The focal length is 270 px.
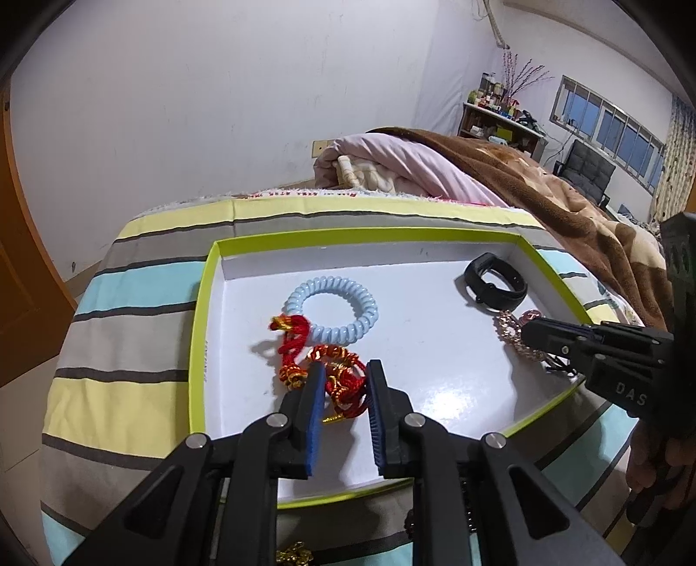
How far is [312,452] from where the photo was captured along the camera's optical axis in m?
0.068

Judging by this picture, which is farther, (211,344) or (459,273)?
(459,273)

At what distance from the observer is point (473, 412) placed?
13.0 centimetres

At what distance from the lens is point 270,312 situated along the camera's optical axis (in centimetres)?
16.2

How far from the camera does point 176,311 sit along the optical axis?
15.3cm

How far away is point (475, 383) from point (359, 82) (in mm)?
1454

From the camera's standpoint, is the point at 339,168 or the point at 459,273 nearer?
the point at 459,273

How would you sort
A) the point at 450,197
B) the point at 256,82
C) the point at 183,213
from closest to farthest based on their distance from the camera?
the point at 183,213, the point at 450,197, the point at 256,82

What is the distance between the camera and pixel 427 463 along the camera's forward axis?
0.184ft

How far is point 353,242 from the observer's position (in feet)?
0.615

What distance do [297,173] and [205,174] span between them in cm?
46.4

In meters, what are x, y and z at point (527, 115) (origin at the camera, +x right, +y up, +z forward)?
(1.425, 1.431, 1.332)

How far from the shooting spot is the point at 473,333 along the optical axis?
0.170m

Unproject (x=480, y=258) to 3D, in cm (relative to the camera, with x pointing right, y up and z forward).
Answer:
(11.4, 3.4, 20.1)

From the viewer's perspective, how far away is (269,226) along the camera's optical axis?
22.9 centimetres

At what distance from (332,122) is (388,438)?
1.394 meters

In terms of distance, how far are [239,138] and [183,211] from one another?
905mm

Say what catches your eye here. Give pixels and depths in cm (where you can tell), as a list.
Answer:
- pale blue coil bracelet (332, 304)
- red-and-gold knotted cord (289, 345)
- shallow green-rimmed tray (202, 306): 12.3 cm
- striped bed (130, 314): 14.4 cm
